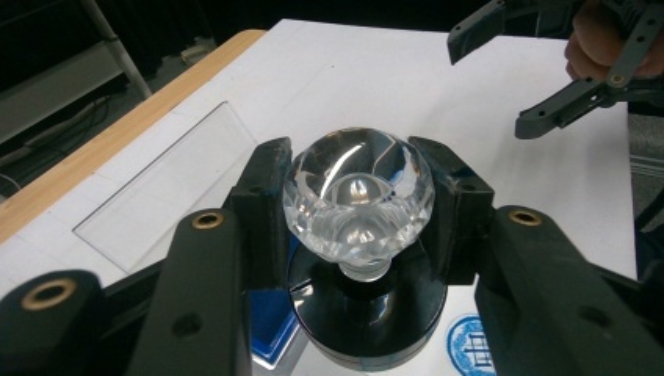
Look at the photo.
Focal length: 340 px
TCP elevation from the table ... 15 cm
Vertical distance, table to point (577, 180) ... 0 cm
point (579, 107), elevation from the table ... 11 cm
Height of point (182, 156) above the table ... 8 cm
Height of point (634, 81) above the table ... 12 cm
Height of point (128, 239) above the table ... 6 cm
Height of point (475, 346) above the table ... 0 cm
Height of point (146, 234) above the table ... 6 cm
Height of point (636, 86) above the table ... 12 cm
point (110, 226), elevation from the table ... 8 cm
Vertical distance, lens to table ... 23 cm
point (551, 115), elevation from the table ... 11 cm
